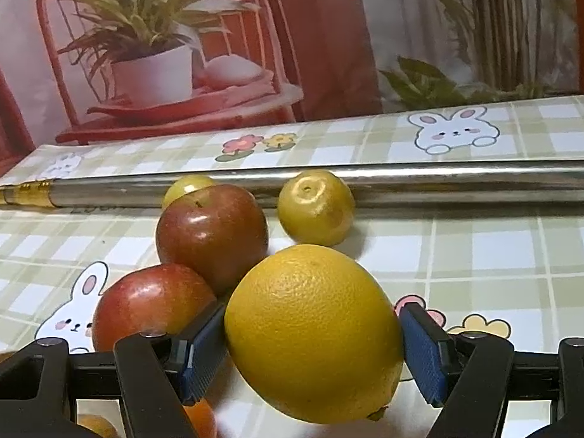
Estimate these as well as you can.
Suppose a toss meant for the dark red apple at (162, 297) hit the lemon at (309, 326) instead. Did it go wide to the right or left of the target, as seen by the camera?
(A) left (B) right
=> B
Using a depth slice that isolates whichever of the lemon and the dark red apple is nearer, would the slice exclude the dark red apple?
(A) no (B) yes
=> B
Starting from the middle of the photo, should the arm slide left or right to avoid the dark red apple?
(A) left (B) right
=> B
